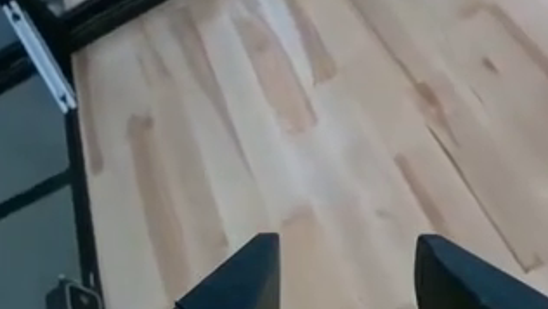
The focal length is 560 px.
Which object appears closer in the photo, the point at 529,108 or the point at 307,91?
the point at 529,108

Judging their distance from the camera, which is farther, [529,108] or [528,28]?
[528,28]

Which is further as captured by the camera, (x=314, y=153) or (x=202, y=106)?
(x=202, y=106)

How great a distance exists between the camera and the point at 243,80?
26.36 inches

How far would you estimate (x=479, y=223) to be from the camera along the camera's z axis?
0.469 meters

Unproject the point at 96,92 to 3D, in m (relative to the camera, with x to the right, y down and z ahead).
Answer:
(-0.233, -0.081, 0.765)

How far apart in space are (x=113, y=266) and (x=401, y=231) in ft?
0.989

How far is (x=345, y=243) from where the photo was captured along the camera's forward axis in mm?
507

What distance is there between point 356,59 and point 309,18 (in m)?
0.099

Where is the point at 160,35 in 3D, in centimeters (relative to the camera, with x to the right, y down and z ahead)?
(-15.2, -16.0, 78.0)

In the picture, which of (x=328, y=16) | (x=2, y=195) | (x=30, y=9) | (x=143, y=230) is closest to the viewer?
(x=143, y=230)

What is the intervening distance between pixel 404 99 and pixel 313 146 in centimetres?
10.4

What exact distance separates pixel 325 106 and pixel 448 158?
0.148m

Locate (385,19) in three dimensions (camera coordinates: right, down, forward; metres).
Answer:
(0.126, -0.151, 0.634)

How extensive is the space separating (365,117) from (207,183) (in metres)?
0.180

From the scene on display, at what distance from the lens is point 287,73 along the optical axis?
2.132 feet

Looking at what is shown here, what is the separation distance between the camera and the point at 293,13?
0.700 meters

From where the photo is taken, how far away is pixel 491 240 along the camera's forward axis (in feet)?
1.497

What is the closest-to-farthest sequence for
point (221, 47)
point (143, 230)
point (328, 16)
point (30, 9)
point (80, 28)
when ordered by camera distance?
point (143, 230), point (328, 16), point (221, 47), point (30, 9), point (80, 28)

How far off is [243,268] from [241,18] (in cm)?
67.1

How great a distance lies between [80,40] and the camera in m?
0.835

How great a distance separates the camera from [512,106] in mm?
514

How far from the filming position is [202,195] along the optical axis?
23.74 inches
